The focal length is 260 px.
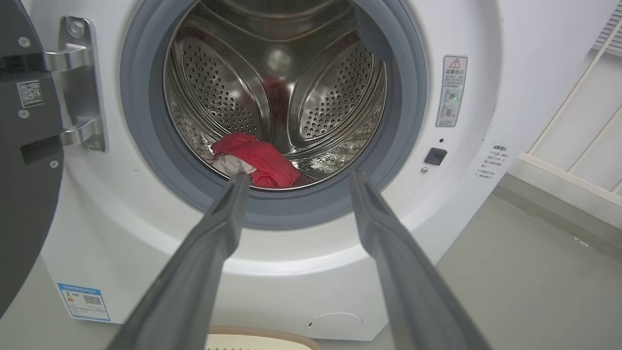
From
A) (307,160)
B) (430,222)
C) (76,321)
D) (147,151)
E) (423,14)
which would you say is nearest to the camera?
(423,14)

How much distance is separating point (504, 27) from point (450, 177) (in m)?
0.18

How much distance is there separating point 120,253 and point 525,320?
105.4 centimetres

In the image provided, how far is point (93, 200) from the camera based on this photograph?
12.34 inches

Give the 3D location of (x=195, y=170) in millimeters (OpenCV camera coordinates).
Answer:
(-173, -6, 377)

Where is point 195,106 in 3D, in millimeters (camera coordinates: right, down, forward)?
(-311, -184, 670)

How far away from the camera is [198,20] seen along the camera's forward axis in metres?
0.56

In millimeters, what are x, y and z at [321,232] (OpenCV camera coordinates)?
(16, 89, 404)

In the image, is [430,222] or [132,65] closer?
[132,65]

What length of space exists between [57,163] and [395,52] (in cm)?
36.4

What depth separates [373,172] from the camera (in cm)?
35.2

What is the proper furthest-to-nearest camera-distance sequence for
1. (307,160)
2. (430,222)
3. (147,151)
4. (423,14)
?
(307,160) > (430,222) > (147,151) > (423,14)

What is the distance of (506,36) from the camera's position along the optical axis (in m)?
0.24

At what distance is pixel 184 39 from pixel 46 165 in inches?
18.72

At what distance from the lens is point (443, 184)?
1.177 ft

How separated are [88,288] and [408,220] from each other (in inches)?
21.00

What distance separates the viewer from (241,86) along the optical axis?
65.0 cm

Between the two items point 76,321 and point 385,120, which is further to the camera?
point 76,321

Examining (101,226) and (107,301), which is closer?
(101,226)

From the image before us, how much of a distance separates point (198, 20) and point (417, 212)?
60.8 centimetres

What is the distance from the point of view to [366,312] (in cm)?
51.1

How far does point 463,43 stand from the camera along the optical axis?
0.864 feet

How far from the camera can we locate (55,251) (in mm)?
358
